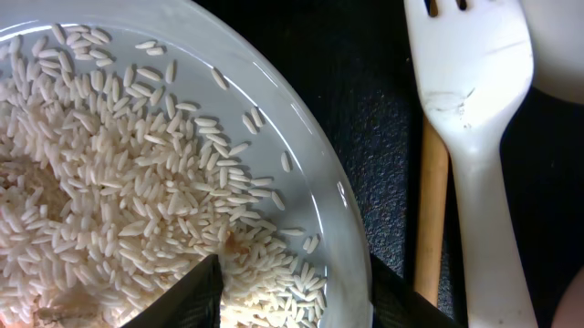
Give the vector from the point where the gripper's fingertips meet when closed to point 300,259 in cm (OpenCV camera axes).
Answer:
(0.4, -0.2, 0.3)

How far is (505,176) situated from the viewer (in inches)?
3.49

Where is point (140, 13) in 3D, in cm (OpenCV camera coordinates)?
(-4.6, -4.6, 8.8)

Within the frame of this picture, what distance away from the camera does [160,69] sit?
0.092m

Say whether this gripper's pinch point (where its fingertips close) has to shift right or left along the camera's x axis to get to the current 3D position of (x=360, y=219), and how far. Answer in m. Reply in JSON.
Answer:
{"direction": "right", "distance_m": 0.023}

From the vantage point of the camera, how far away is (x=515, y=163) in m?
0.087

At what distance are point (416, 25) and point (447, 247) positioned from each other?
0.067 meters

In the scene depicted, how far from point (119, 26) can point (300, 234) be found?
0.285ft

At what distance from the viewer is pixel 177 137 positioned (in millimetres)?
92

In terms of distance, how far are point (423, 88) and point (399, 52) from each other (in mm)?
18

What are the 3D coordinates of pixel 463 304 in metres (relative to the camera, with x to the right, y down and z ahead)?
(0.056, 0.046, 0.097)

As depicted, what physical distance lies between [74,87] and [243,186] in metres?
0.063

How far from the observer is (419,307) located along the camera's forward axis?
61mm

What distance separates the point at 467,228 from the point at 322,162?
0.047 metres

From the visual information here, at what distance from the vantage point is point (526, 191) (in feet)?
0.291

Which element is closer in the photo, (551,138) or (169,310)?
(169,310)

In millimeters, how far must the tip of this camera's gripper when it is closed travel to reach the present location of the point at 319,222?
18

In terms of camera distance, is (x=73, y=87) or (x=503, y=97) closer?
(x=503, y=97)

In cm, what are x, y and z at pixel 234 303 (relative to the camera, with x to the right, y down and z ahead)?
(-2.0, 4.6, 9.8)

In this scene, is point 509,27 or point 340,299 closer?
point 509,27

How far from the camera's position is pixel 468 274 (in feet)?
0.292

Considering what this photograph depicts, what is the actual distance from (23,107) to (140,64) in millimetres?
43

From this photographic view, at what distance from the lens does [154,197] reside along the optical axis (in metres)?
0.090

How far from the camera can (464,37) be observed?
6.9cm
